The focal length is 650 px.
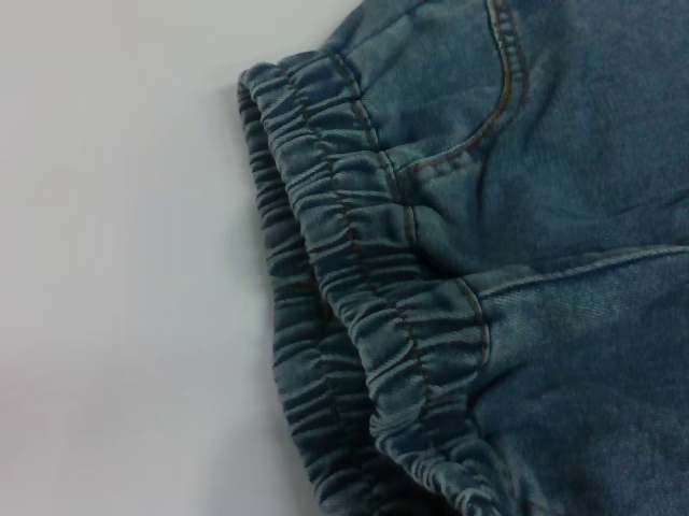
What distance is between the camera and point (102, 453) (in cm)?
21.2

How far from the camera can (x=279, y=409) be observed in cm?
21.5

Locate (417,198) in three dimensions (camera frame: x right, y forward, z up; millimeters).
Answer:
(27, 225, 22)

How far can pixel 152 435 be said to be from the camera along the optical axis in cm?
21.4

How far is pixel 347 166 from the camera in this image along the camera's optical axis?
0.224 m

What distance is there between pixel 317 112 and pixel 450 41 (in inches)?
2.51

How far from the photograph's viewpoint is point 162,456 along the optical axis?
0.212 m

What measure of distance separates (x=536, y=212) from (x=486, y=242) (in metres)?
0.023

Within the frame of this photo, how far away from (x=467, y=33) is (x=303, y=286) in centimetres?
12.1

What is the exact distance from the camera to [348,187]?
219 mm

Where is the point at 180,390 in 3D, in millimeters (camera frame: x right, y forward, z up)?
(-52, 218, -43)

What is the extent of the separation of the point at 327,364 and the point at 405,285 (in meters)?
0.036

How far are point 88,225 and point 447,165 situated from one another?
13.1 cm

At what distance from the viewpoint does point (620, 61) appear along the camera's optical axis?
0.262 metres

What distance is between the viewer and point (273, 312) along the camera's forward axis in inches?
8.90

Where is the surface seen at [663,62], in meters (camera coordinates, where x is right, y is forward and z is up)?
(0.130, 0.265, 0.079)

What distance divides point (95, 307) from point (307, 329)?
75 millimetres

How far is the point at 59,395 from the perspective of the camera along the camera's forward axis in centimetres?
21.8
